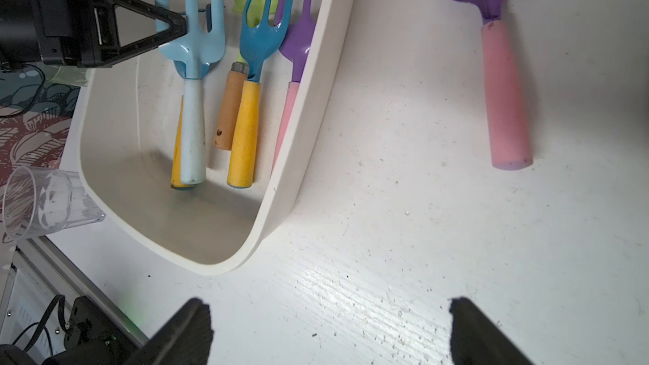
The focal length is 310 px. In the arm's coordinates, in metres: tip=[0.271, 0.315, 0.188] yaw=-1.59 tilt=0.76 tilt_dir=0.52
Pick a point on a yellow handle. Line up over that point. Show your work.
Yellow handle: pixel (242, 164)
Where the gripper would land: (420, 239)
Gap right in the image ≈ -0.162 m
Gap up in the image ≈ 0.060 m
Image right, in the arm's axes = (cos(yaw), sin(yaw)) = (cos(-1.59), sin(-1.59)) = (-0.019, -1.000)
Image up, in the arm's axes = (-sin(yaw), cos(yaw)) = (1.000, -0.019)
Move = gap right * image right + gap up * image up = -0.162 * (-0.019, -1.000) + 0.060 * (1.000, -0.019) = (0.063, 0.161) m
Goal = tip + move = (0.271, 0.315) + (0.063, 0.161) = (0.334, 0.476) m
Distance to move = sqrt(0.063^2 + 0.161^2) = 0.173 m
Already lined up (within 0.02 m)? 0.173 >= 0.02, so no
